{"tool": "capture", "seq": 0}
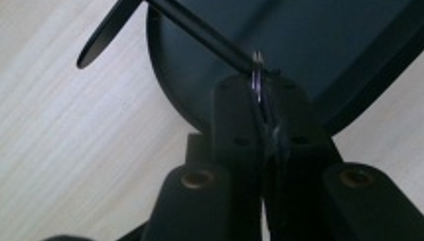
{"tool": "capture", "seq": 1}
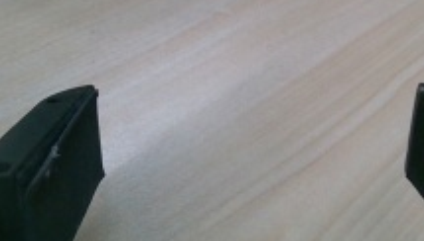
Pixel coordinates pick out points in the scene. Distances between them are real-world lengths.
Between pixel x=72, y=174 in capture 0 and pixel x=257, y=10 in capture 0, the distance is 17.2 centimetres.
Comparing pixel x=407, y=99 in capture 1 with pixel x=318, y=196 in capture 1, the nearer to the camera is pixel x=318, y=196 in capture 1.
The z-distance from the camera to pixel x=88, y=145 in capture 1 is 9.0 centimetres.
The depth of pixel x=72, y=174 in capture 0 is 30.6 centimetres.
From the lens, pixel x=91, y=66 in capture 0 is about 28.9 centimetres away.
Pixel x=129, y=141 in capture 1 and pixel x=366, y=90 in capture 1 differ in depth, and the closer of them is pixel x=129, y=141 in capture 1.
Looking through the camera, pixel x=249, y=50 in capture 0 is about 28.4 centimetres away.
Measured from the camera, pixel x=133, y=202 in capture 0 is 31.0 centimetres away.
